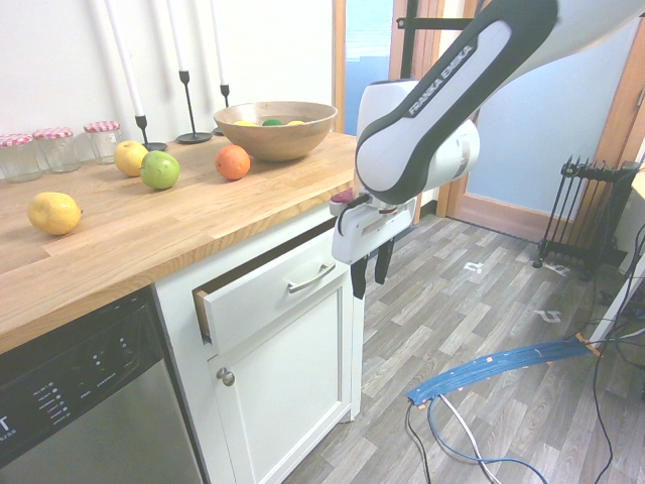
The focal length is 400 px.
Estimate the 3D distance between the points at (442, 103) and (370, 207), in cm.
22.8
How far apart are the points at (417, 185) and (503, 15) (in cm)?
17.2
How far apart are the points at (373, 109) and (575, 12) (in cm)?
25.1
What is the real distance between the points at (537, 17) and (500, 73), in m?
0.048
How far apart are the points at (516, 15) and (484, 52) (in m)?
0.036
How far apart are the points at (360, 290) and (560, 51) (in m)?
0.434
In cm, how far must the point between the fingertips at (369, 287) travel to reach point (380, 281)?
2.6
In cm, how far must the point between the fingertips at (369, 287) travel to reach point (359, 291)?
3.6
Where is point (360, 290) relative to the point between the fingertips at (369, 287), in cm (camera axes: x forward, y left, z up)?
-3.2, 1.9, -0.1
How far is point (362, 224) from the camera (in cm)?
57.9
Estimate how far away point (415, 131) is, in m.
0.416
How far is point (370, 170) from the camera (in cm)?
45.7
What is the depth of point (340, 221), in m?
0.560
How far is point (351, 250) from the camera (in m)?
0.579
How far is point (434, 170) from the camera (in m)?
0.443
